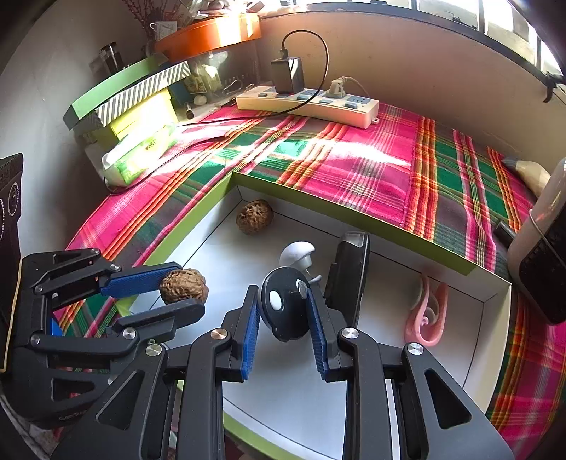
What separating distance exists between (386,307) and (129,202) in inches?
12.57

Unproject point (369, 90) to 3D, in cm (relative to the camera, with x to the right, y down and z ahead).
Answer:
(19.0, -31.7, 36.3)

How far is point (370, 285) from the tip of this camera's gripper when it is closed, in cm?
6.1

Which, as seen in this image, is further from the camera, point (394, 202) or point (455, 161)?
point (455, 161)

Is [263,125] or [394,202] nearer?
[394,202]

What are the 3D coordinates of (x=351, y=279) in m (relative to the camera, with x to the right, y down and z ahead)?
(0.040, 0.023, 0.117)

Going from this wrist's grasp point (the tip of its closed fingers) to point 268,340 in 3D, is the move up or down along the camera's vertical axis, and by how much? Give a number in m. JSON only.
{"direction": "down", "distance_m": 0.029}

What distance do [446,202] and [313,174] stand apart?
5.64 inches

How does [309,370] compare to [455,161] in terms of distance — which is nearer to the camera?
[309,370]

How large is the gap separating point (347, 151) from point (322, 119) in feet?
0.334

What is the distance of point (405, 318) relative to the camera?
0.396 feet

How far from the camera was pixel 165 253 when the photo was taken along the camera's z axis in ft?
0.484

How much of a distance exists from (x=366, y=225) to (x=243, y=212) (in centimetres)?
9.0

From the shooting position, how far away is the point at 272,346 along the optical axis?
12.6cm

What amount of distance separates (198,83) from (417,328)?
0.592 meters

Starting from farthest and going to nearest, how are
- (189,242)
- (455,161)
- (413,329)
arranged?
(455,161), (189,242), (413,329)

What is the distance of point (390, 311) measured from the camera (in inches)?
4.95

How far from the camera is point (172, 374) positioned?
62mm

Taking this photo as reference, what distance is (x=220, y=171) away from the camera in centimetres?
24.1

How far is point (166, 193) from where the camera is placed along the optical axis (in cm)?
23.7

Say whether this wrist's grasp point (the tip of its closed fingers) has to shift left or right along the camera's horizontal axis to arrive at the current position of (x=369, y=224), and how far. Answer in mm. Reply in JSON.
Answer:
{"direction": "right", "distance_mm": 57}

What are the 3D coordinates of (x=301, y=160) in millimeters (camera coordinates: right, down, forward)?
(23, -86, 231)

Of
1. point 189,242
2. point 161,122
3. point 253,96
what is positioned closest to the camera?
point 189,242

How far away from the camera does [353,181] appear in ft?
0.659

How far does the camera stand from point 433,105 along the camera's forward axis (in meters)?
0.297

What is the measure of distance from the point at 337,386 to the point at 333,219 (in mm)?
112

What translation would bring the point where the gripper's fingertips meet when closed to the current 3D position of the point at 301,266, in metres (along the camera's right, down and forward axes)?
(0.012, -0.018, 0.009)
